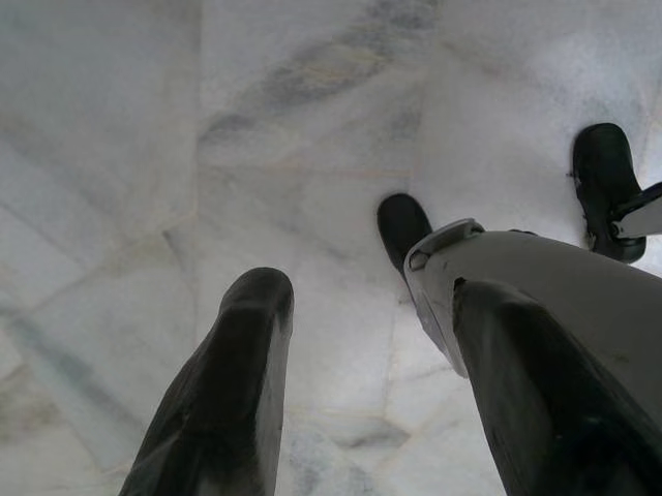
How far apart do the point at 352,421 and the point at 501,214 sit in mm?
402

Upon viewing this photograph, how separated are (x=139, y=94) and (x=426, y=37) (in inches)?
16.64

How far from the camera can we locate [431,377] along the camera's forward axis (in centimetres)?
67.0

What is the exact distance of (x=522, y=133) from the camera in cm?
59.3

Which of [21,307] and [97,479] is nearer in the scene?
[21,307]

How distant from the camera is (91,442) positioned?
0.76 metres

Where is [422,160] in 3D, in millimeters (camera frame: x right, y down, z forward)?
(123, -124, 609)

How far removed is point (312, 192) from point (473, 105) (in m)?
0.26

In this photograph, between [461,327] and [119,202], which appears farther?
[119,202]

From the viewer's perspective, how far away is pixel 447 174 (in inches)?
24.00

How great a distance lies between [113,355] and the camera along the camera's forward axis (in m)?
0.71

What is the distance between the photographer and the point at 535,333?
0.07m

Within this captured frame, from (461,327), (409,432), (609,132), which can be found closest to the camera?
(461,327)

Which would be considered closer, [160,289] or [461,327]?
[461,327]

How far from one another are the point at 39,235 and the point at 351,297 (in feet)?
1.69

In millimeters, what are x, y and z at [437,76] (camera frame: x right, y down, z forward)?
(139, -236, 588)

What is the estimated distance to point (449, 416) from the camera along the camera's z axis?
0.68 m

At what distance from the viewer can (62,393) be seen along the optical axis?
0.74m

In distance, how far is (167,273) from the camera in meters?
0.67

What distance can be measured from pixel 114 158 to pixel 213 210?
0.566 feet

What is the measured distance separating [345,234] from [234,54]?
30.4 cm

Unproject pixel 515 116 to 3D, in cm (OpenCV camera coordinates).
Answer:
(24.8, -18.2, 58.9)

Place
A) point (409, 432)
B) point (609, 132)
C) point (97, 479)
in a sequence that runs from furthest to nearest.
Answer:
point (97, 479) → point (409, 432) → point (609, 132)
